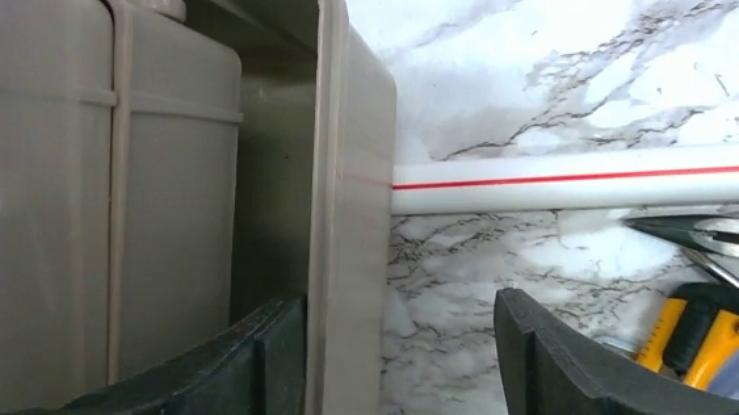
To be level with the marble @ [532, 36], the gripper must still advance 15.5 cm.
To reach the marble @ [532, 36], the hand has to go right.
